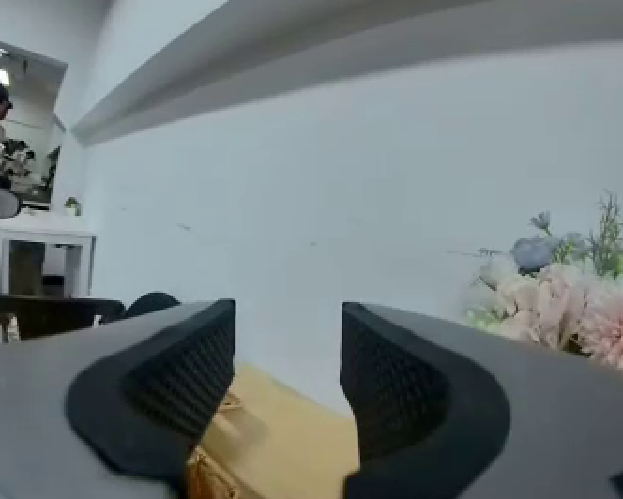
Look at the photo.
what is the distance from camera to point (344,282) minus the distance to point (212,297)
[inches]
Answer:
-8.5 inches.
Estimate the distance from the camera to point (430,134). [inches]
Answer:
14.7 inches.
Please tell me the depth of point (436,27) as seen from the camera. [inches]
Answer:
13.4 inches.
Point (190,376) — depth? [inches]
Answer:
3.6 inches.
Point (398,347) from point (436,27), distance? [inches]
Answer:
18.9 inches.
